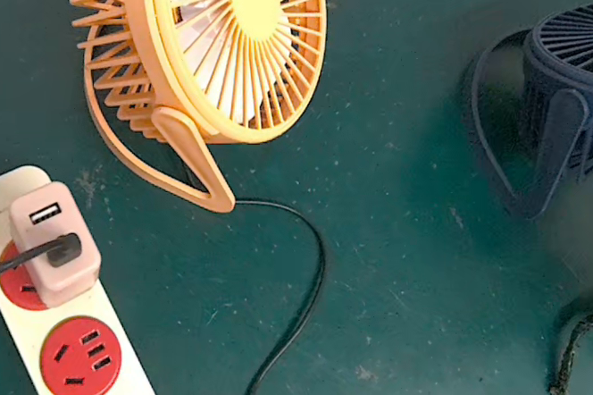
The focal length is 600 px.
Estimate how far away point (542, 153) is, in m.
0.35
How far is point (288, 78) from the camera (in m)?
0.30
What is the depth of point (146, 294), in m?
0.32
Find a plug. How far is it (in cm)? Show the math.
Position in the image: (45, 218)
Edges: (29, 192), (78, 294)
Span in pixels = √((78 − 29)² + (294 − 192)²) = 113 px
True span ≈ 4.3 cm
Distance from the camera = focal length × true span / span in pixels = 600 × 4.3 / 113 = 22.8 cm
